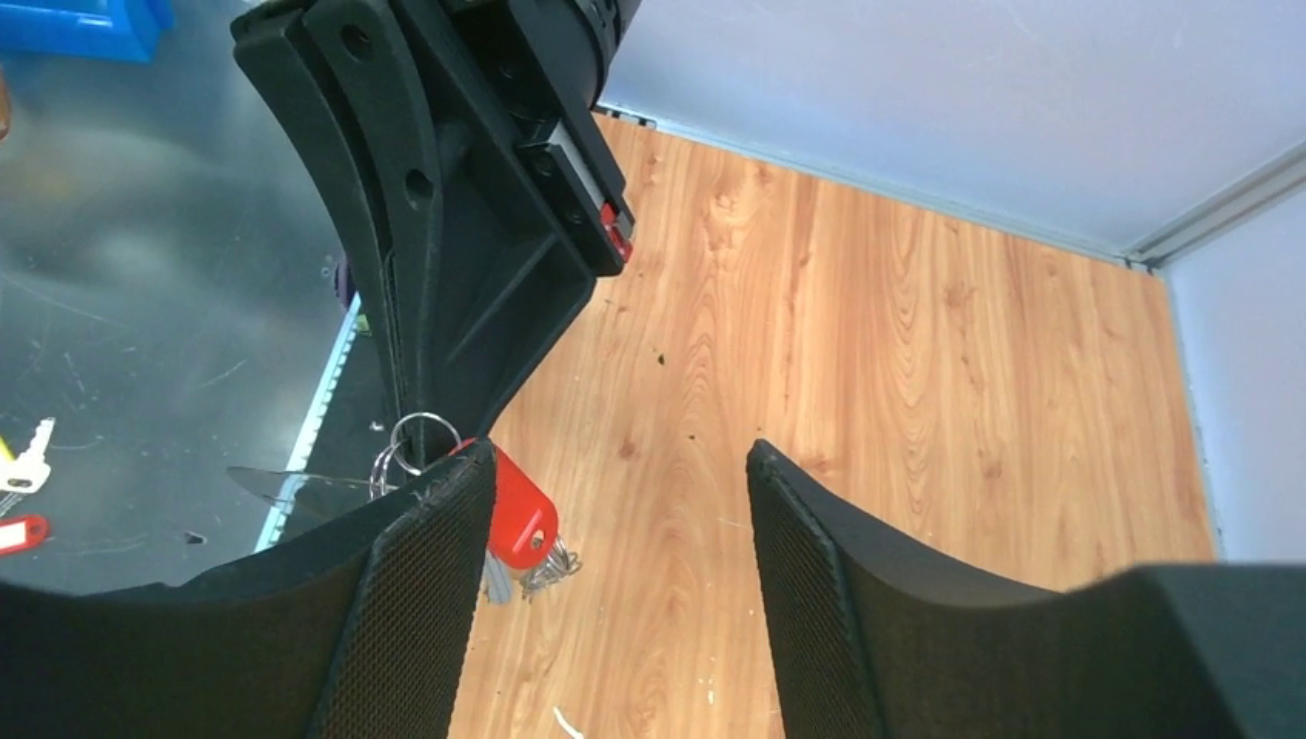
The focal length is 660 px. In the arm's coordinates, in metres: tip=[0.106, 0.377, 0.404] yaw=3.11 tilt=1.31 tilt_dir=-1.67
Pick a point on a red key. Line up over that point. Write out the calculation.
Red key: pixel (524, 524)
Spot straight below the gripper: (511, 601)
Gap right in the image: about -0.017 m
Gap up in the image: about -0.009 m (measured in the arm's xy plane; from this camera angle, the point appears above the landing spot)
Image right, in the arm's axes = (cos(yaw), sin(yaw)) = (cos(3.11), sin(3.11)) = (-1.000, 0.032)
Image up, in the arm's axes = (-sin(yaw), cos(yaw)) = (-0.032, -1.000)
Move = gap right * image right + gap up * image up = -0.017 * (-1.000, 0.032) + (-0.009) * (-0.032, -1.000) = (0.017, 0.008) m
Goal = tip + move = (0.106, 0.377) + (0.017, 0.008) = (0.123, 0.385) m
Length of the move = sqrt(0.017^2 + 0.008^2) = 0.019 m
Lined up to begin with (within 0.02 m)? 0.019 < 0.02, so yes
